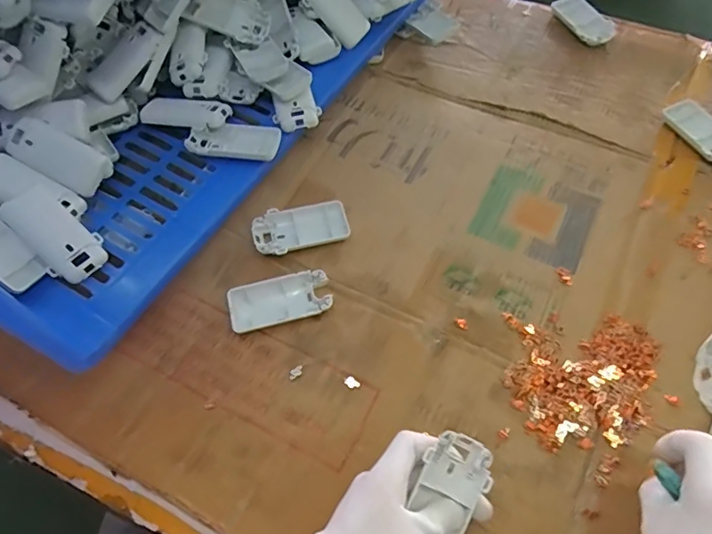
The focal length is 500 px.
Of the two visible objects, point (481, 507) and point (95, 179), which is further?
point (95, 179)

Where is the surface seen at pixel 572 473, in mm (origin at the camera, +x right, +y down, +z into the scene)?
(175, 167, 400)

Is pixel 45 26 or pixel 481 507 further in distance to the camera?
pixel 45 26

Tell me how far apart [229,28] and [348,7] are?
0.141 m

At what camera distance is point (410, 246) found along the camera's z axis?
19.68 inches

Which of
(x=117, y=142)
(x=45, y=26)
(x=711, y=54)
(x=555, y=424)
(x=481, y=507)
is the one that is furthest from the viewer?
(x=711, y=54)

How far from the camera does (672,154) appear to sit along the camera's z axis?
0.548 metres

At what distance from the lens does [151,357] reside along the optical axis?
18.07 inches

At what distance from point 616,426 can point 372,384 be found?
0.206 meters

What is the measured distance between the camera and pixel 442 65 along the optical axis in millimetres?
643

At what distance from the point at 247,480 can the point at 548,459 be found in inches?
9.77

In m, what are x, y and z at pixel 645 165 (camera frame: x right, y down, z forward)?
(0.318, -0.112, 0.543)

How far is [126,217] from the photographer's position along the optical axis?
0.495 meters

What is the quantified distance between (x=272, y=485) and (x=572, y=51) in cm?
61.8

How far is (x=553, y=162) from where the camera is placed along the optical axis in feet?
1.789

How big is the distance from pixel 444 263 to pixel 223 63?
331 millimetres

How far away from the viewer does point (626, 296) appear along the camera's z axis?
1.534ft

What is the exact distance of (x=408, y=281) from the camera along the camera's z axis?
0.484 m

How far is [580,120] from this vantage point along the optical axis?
0.579 m

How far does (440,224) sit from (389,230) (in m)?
0.053

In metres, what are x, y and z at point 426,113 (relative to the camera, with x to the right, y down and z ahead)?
(0.085, -0.185, 0.596)

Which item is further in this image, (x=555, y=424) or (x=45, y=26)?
(x=45, y=26)

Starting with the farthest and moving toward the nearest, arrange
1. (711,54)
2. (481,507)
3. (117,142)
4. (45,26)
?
1. (711,54)
2. (117,142)
3. (45,26)
4. (481,507)
